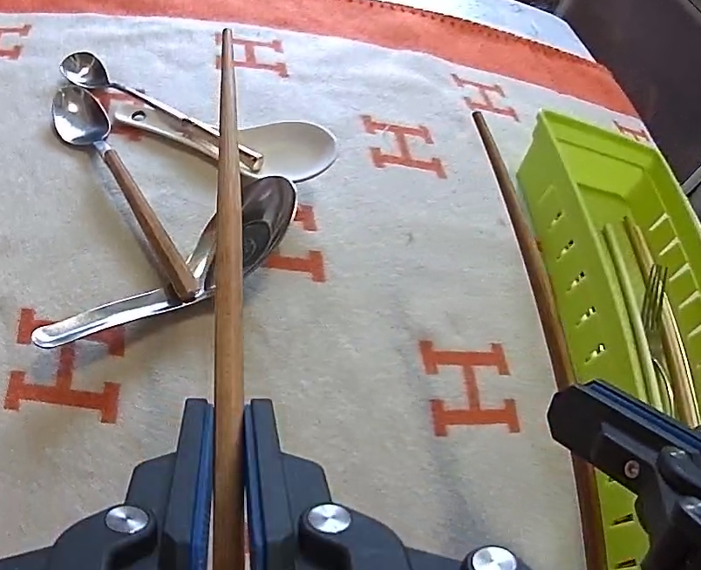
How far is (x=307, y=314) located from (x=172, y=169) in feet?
0.33

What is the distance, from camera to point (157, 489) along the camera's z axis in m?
0.09

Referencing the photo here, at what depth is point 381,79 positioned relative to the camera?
1.128 ft

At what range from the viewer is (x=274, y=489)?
8.9cm

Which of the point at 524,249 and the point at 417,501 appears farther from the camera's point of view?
the point at 524,249

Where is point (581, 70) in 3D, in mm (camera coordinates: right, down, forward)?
(237, -203, 466)

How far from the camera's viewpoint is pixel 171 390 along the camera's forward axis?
195 millimetres

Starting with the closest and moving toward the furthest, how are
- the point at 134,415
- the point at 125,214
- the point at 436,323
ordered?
the point at 134,415 < the point at 125,214 < the point at 436,323

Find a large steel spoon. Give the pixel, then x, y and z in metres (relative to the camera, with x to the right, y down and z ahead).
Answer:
[149, 305], at (-0.081, 0.009, 0.206)

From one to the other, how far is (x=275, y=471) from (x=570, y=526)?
0.19 metres

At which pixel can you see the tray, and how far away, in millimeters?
(550,192), 293 millimeters

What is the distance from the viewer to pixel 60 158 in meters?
0.23

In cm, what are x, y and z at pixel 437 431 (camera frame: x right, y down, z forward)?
(3.9, 6.2, 22.1)

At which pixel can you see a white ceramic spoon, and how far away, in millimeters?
(302, 148), 257 millimeters

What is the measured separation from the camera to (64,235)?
213 millimetres

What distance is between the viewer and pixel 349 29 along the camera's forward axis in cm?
37.2

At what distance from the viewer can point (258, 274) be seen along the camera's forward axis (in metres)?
0.23

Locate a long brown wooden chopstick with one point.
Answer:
(227,279)

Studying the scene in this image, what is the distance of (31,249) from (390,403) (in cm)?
16.9

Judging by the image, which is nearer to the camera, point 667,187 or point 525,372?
point 525,372

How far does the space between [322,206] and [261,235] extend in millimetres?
58
